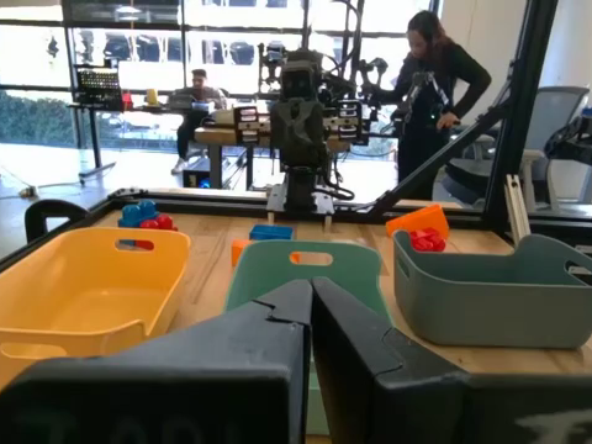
<question>How far away from the viewer does the point at (180, 106) sit?
(A) 5144 mm (B) 11610 mm (C) 3424 mm (D) 7728 mm</question>
<answer>C</answer>
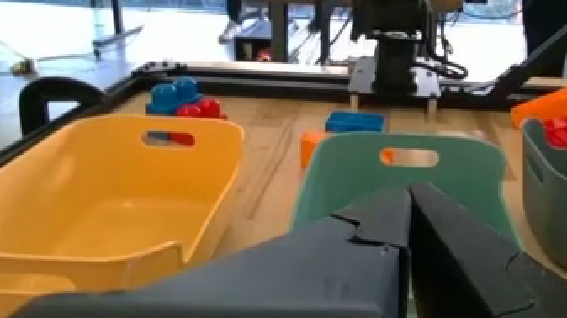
<question>How far away from the viewer does the point at (59, 206) sit?
(A) 443 mm (B) 1781 mm (C) 888 mm (D) 3571 mm</question>
<answer>A</answer>
